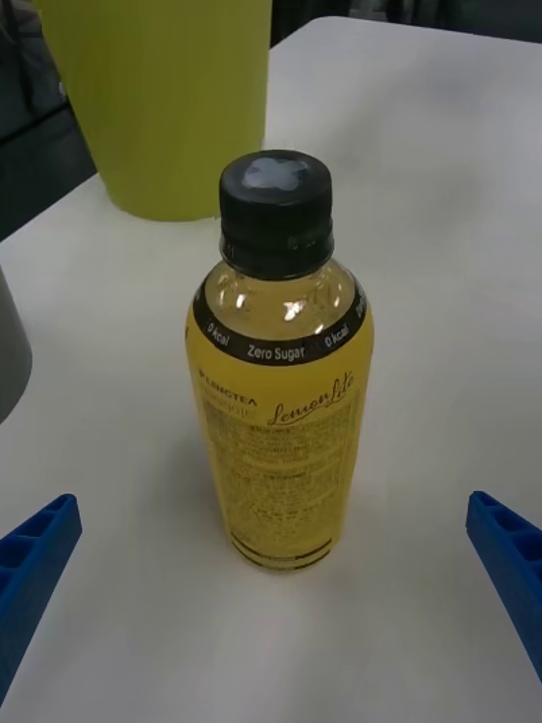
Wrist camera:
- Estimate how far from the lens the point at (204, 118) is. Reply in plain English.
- From the viewpoint of this photo, the point at (204, 118) is 414 millimeters away.
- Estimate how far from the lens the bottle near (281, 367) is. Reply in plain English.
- From the viewpoint of this photo, the bottle near (281, 367) is 152 millimeters away.
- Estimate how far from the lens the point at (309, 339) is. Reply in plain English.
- From the viewpoint of this photo, the point at (309, 339) is 151 millimeters away.
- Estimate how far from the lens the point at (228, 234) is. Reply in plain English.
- From the viewpoint of this photo, the point at (228, 234) is 141 millimeters away.
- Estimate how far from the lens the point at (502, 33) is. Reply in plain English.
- From the viewpoint of this photo, the point at (502, 33) is 2934 millimeters away.
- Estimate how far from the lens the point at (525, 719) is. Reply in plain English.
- From the viewpoint of this photo, the point at (525, 719) is 229 millimeters away.
